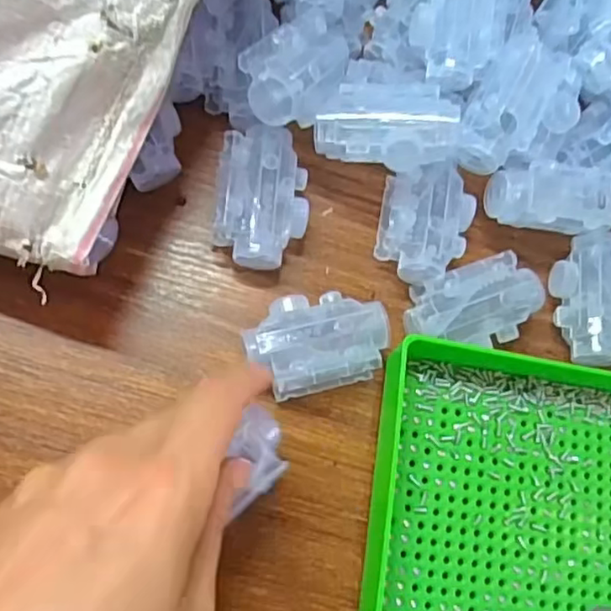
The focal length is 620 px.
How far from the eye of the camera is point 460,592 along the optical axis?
11.14 inches

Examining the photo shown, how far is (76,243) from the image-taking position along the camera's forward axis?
0.821 ft

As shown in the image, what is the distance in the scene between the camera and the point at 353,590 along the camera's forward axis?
11.30 inches

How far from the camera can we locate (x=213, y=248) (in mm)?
325

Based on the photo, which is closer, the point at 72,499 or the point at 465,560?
the point at 72,499

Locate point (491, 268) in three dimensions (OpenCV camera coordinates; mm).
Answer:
(94, -18, 312)

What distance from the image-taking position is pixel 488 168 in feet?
1.071

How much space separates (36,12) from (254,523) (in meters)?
0.228

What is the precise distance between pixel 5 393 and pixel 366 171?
0.710ft

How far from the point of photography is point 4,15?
8.86 inches

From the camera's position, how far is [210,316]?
0.314 meters

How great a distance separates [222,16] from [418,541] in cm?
27.7

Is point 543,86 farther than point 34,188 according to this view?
Yes

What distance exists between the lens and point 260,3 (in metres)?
0.339

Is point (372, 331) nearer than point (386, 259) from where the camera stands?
Yes

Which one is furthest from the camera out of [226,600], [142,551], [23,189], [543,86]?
[543,86]

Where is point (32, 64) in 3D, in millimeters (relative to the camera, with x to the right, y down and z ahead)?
(-100, -88, 235)

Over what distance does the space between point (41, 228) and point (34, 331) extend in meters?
0.068

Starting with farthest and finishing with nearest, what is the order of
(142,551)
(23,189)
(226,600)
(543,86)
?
(543,86)
(226,600)
(23,189)
(142,551)

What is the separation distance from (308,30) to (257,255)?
0.113 m

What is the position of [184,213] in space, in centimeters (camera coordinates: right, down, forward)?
(-6.3, -4.7, 32.7)

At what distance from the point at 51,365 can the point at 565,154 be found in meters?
0.293

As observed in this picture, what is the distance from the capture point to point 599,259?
32.8 cm
